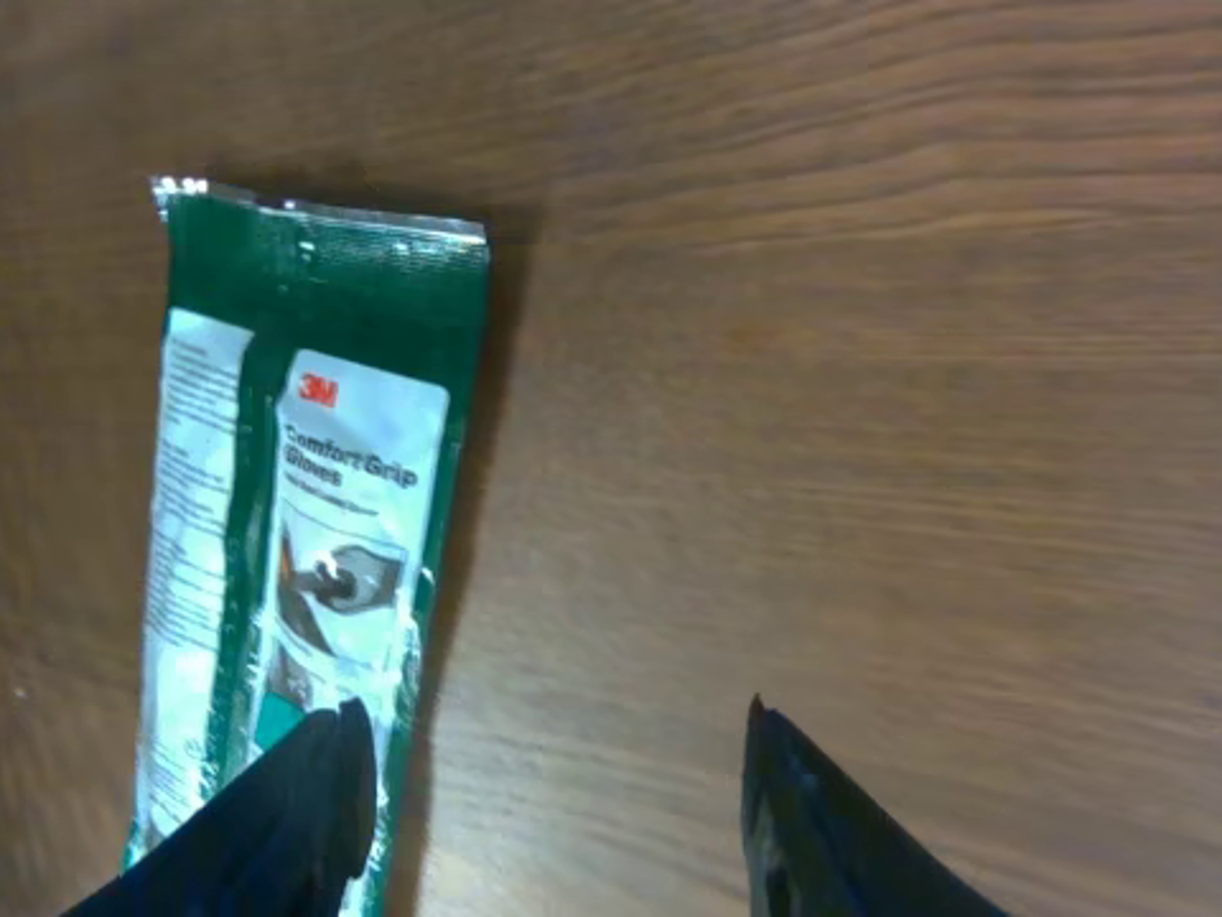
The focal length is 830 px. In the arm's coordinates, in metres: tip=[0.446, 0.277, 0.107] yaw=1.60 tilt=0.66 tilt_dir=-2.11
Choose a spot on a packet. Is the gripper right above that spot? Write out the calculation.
Packet: pixel (324, 327)
Spot straight below the gripper: (806, 570)
Gap right in the picture ≈ -0.145 m
Gap up in the picture ≈ 0.059 m
Picture right, in the arm's axes = (cos(yaw), sin(yaw)) = (cos(1.60), sin(1.60)) = (-0.029, 1.000)
Picture up, in the arm's axes = (-sin(yaw), cos(yaw)) = (-1.000, -0.029)
Move = gap right × picture right + gap up × picture up = -0.145 × (-0.029, 1.000) + 0.059 × (-1.000, -0.029) = (-0.055, -0.147) m
Goal = tip + move = (0.446, 0.277) + (-0.055, -0.147) = (0.391, 0.130) m
Distance to move = √((-0.055)² + (-0.147)²) = 0.157 m
Lined up (within 0.02 m)? 0.157 ≥ 0.02, so no
